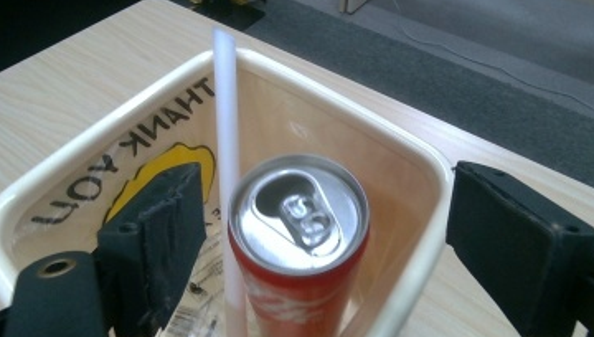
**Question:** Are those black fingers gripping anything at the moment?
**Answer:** No, the black fingers are spread apart and don't appear to be gripping anything.

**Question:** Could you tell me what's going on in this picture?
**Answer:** A cream-coloured container sits on a light wood-grain surface, with an opened red drink can and a long white straw inside it. A plastic bag printed with "THANK YOU" and a yellow design is also in the container. Black gripper fingers reach in from both sides, and a dark grey floor is visible in the background.

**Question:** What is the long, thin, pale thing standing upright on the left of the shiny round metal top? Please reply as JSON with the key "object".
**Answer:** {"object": "straw"}

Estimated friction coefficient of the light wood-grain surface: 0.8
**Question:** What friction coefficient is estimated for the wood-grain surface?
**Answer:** The estimated friction coefficient of the wood-grain surface is 0.8.

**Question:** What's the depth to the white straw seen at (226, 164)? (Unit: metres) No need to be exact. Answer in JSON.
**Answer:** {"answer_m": 0.20}

